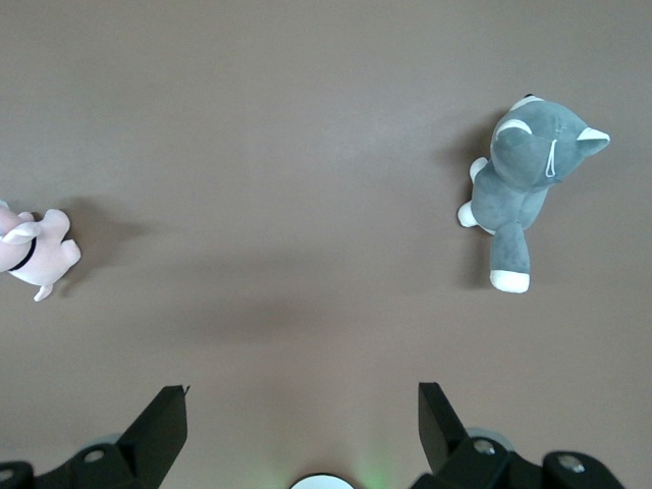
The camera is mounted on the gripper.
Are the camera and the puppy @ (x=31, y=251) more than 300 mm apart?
yes
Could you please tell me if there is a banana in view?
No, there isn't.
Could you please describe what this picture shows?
Two plush animals, one blue-grey and white and the other pale pink and partly cut off at the left edge, lie on a plain beige-grey surface, with black gripper fingers visible at the bottom.
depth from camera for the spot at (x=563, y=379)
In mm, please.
690
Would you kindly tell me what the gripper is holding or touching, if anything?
The gripper isn't holding or touching anything.
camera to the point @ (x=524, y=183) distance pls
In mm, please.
524
